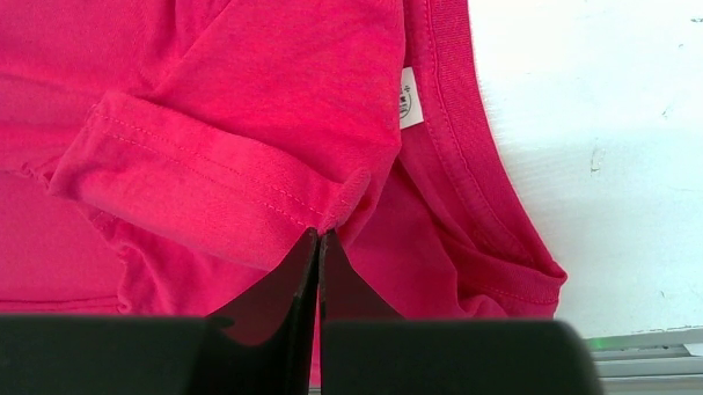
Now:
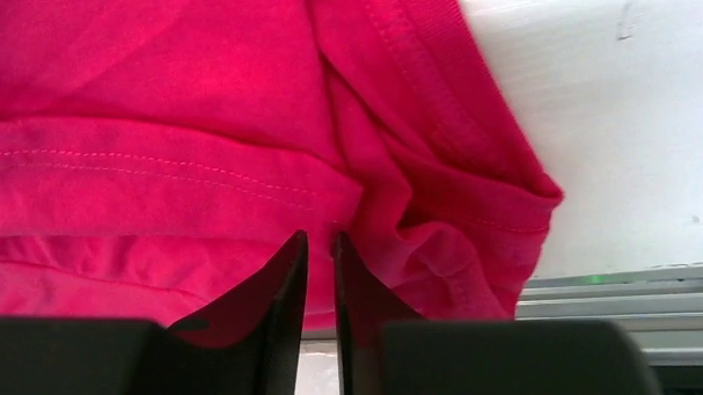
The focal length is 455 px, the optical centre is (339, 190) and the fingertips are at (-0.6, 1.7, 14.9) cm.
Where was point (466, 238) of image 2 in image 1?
[500, 307]
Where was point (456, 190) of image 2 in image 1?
[492, 269]
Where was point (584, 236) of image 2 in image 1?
[585, 308]
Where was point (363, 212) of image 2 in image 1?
[427, 283]
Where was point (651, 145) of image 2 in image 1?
[623, 241]
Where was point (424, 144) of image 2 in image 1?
[470, 239]
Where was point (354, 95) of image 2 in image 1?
[427, 207]
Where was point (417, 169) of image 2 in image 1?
[465, 256]
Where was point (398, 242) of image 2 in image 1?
[460, 312]
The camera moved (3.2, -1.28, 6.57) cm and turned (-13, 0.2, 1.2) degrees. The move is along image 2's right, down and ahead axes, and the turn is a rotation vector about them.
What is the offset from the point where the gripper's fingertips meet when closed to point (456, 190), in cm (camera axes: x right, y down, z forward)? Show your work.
In image 1: (492, 269)
Lens distortion: small
With the camera's turn undone = (492, 269) rotated by (13, -0.2, -1.2) degrees = (489, 162)
Parallax in x = 489 - 456 = 33 px
Pixels from centre = 489 - 339 = 150 px
Depth = (focal length * move right - pixels from centre * move ahead) / parallax = (455 * 3.2 - 150 * 6.57) / 33 = (1456 - 985.5) / 33 = 470.5 / 33 = 14.3 cm
Right of the camera = (x - centre x) * depth / focal length = (456 - 339) * 14.3 / 455 = 3.7 cm
Down from the camera = (y - centre y) * depth / focal length = (190 - 190) * 14.3 / 455 = 0.0 cm
From the fingertips = (right, down, depth) - fingertips = (3.7, 0.0, 14.3) - (-0.6, 1.7, 14.9) = (4.3, -1.7, -0.6) cm
Between the fingers? maybe
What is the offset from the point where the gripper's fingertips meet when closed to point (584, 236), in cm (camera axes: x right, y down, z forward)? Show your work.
In image 1: (585, 308)
Lens distortion: small
With the camera's turn undone = (585, 308) rotated by (13, -0.2, -1.2) degrees = (577, 197)
Parallax in y = 197 - 236 = -39 px
Pixels from centre = 197 - 190 = 7 px
Depth = (focal length * move down - pixels from centre * move ahead) / parallax = (455 * (-1.28) - 7 * 6.57) / (-39) = (-582.4 - 45.99) / (-39) = -628.39 / (-39) = 16.1 cm
Right of the camera = (x - centre x) * depth / focal length = (584 - 339) * 16.1 / 455 = 8.7 cm
Down from the camera = (y - centre y) * depth / focal length = (236 - 190) * 16.1 / 455 = 1.6 cm
From the fingertips = (right, down, depth) - fingertips = (8.7, 1.6, 16.1) - (-0.6, 1.7, 14.9) = (9.3, -0.1, 1.2) cm
Between the fingers? no
